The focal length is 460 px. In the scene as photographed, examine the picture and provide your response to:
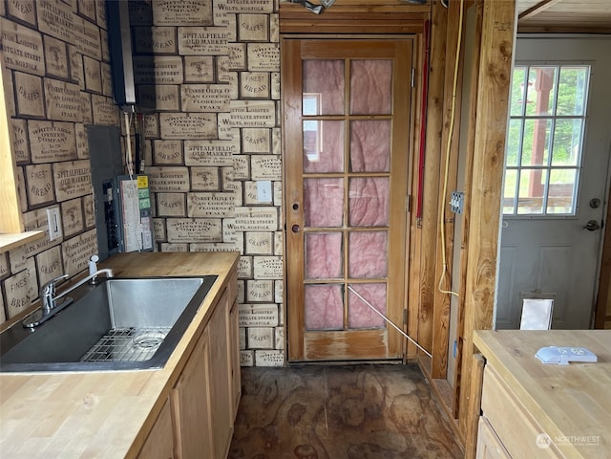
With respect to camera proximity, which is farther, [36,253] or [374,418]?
[374,418]

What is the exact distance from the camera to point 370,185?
113 inches

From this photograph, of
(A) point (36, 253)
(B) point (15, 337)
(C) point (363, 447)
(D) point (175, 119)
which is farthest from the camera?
(D) point (175, 119)

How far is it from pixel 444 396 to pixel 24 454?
2208 mm

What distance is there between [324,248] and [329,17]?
4.53 feet

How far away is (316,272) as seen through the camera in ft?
9.76

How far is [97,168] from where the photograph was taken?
2.12m

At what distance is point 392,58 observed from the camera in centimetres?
275

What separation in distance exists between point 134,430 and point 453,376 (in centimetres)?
193

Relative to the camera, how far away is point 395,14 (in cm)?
266

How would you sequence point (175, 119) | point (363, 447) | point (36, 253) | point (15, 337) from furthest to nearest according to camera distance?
point (175, 119), point (363, 447), point (36, 253), point (15, 337)

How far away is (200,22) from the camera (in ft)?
8.59

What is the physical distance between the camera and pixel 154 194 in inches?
109

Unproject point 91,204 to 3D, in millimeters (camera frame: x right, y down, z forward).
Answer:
(-965, -114, 2057)

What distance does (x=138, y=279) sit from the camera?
193 centimetres

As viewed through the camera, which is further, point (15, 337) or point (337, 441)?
point (337, 441)

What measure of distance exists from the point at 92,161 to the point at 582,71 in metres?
2.99

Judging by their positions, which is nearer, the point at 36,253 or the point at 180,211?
the point at 36,253

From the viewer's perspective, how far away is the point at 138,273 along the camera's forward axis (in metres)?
2.02

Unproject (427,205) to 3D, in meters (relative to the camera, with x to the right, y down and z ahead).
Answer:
(0.75, -0.15, 2.80)

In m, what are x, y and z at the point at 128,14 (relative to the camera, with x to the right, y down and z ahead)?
(-0.88, -1.06, 2.27)

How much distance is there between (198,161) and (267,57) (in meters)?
0.73

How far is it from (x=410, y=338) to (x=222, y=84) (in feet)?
6.55
